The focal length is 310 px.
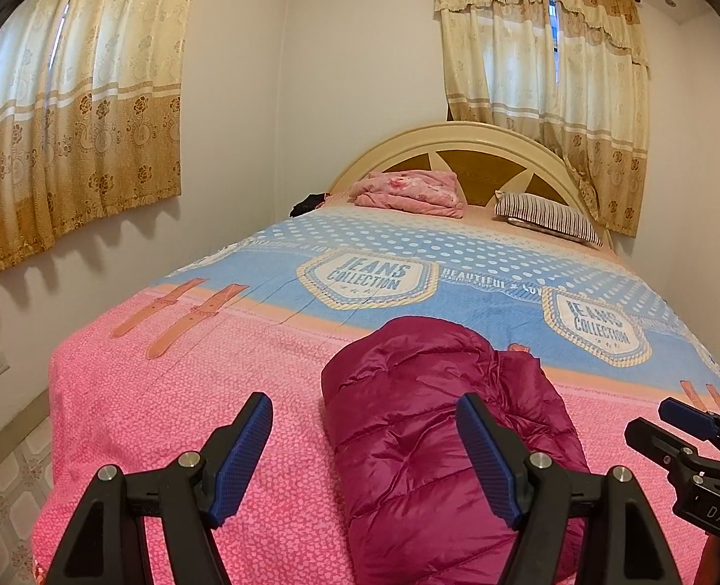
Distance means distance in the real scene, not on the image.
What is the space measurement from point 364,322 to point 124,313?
0.49 metres

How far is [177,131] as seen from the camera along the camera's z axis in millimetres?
1207

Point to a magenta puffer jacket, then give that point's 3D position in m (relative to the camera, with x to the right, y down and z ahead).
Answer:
(425, 420), at (0.053, 0.103, 0.232)

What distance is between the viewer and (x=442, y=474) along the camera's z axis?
7.53 inches

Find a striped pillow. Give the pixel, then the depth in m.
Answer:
(546, 216), 1.390 m

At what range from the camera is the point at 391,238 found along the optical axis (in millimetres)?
1021

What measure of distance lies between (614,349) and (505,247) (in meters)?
0.63

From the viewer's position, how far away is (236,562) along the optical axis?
171mm

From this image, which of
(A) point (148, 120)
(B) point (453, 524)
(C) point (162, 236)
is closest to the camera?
(B) point (453, 524)

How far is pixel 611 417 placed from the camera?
318 mm

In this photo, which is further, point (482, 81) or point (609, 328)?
point (482, 81)

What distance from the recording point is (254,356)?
1.391 ft

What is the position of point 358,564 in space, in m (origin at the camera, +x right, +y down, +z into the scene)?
(-0.002, 0.199, 0.163)

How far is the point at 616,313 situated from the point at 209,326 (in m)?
0.98

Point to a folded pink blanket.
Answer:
(410, 194)

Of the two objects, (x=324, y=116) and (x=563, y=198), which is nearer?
(x=563, y=198)

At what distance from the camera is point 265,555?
0.18 meters

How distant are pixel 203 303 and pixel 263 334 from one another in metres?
0.18

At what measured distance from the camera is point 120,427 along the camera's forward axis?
0.27 m

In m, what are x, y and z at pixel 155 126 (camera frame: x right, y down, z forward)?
(-0.956, -0.801, 1.073)

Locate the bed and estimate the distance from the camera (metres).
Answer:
[168, 420], 0.298 metres
